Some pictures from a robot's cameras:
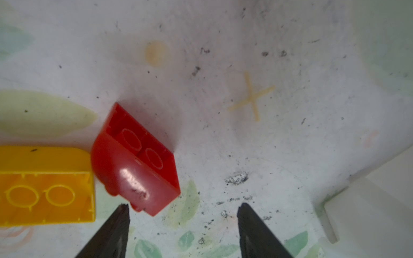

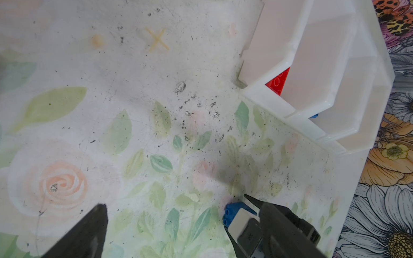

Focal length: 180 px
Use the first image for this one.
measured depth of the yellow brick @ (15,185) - 7 centimetres.
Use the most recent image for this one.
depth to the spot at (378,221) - 69 centimetres.
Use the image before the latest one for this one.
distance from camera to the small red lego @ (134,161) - 8 centimetres.
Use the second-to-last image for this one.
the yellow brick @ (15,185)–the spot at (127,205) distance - 5 centimetres.
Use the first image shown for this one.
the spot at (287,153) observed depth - 14 centimetres.
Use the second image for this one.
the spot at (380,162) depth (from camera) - 73 centimetres.
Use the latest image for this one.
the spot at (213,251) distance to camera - 32 centimetres.
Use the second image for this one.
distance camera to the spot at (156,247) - 25 centimetres.
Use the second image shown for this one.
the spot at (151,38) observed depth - 19 centimetres.
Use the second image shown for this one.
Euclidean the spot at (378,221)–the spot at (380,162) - 18 centimetres.
